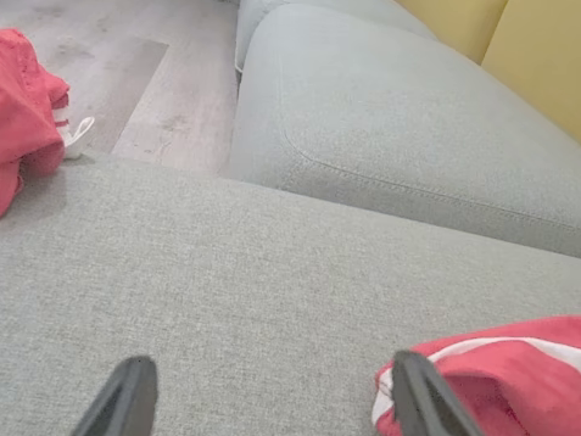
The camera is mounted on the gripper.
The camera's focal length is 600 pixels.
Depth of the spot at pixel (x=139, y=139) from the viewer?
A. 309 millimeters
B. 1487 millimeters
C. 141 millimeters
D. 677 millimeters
B

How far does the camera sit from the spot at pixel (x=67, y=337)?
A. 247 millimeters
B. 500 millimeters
A

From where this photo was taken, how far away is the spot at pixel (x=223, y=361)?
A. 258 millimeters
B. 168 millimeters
A

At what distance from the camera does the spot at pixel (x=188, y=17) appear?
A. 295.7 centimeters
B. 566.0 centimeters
A

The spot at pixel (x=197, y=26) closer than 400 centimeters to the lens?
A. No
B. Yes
B

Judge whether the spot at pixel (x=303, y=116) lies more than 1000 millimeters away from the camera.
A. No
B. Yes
A

